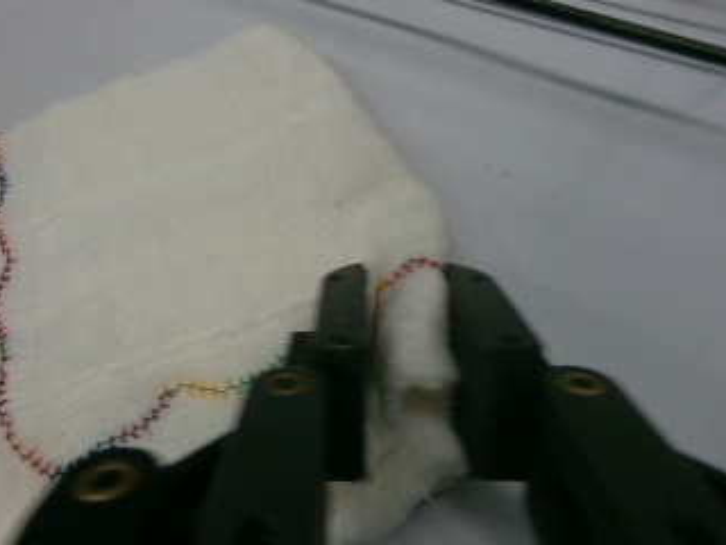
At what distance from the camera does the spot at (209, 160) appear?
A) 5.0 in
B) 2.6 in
A

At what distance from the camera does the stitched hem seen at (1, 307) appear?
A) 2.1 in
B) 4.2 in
B

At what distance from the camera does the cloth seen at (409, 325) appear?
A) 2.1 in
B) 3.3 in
B

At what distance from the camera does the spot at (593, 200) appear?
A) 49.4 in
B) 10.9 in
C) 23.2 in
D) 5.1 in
D

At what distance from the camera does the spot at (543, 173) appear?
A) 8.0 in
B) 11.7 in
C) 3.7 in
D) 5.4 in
D

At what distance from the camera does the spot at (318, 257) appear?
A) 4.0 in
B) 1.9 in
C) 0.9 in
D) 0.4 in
A

